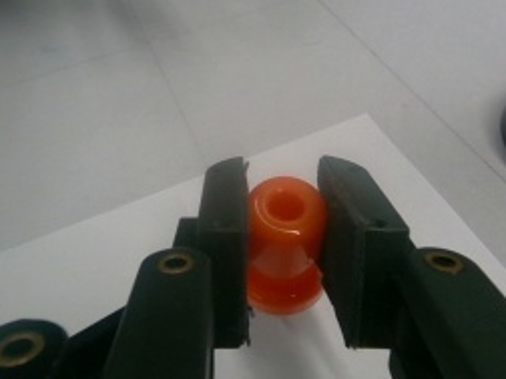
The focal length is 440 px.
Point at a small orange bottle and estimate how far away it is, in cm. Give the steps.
Position in the image: (288, 211)
Edges: (285, 314), (288, 177)
Apparent size = sqrt((288 - 285)^2 + (314 - 177)^2) = 137 px
Real size ≈ 2.9 cm
Distance from the camera = focal length * real size / apparent size = 440 * 2.9 / 137 = 9.3 cm
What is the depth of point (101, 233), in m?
0.15
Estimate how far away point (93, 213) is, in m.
0.16
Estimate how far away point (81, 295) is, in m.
0.14
